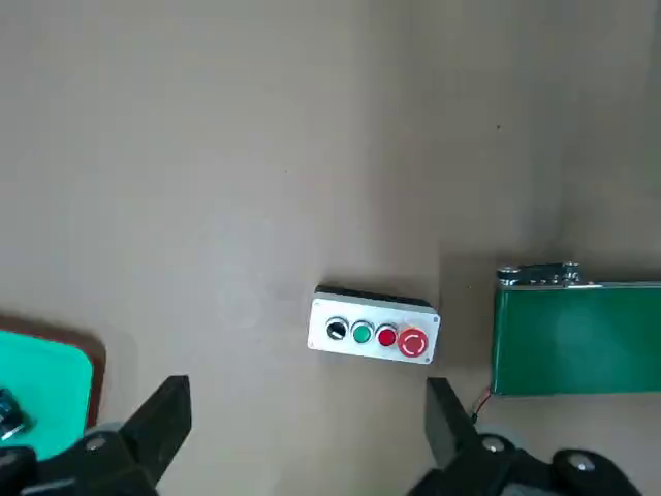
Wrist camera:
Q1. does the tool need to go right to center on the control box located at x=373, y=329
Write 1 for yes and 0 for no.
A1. 1

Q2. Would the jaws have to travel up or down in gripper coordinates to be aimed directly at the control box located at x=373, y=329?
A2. down

